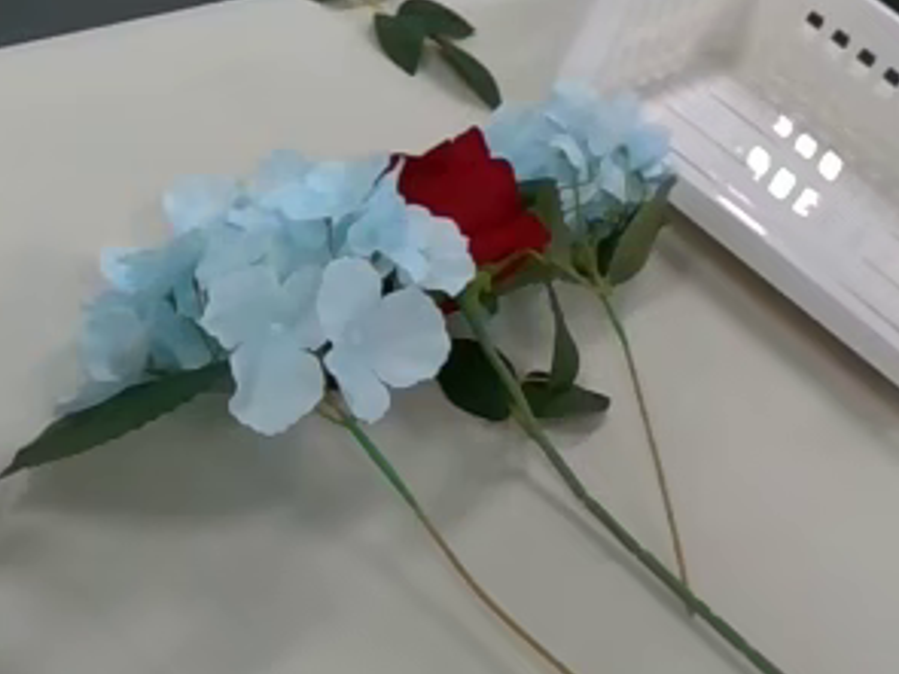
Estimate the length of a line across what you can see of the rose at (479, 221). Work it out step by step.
Physical size ≈ 6.3 cm
Endpoints: (438, 148), (506, 268)
Apparent size = √((506 - 438)² + (268 - 148)²) = 138 px
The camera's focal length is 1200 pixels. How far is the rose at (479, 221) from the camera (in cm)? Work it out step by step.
Distance from the camera = focal length × physical size / apparent size = 1200 × 6.3 / 138 = 54.8 cm
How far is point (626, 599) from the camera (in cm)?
52.8
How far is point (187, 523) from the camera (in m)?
0.461
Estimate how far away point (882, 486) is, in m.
0.666
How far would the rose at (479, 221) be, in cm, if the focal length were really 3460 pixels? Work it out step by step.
Distance from the camera = focal length × physical size / apparent size = 3460 × 6.3 / 138 = 158.0 cm
